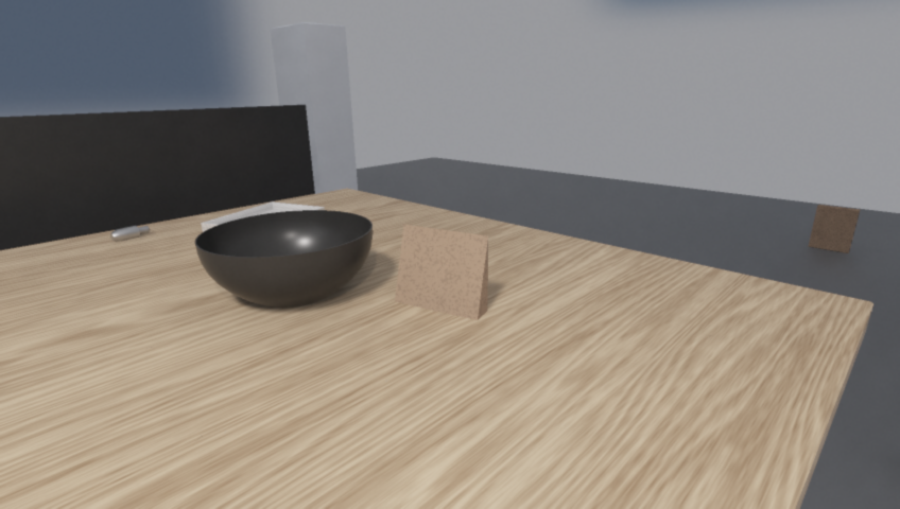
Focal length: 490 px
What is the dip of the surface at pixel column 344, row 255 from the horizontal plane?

83 deg

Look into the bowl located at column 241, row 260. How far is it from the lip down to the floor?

2.1 inches

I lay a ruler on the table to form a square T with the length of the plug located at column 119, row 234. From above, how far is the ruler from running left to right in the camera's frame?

37 deg

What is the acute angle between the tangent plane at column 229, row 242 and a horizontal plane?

73 deg

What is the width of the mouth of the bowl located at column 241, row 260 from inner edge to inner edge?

5.7 inches

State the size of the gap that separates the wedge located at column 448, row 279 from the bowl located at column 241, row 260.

1.1 inches

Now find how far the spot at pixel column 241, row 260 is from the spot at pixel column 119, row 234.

13.7 inches

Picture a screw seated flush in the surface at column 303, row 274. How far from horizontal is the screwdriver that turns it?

15 deg

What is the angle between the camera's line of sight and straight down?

71 deg

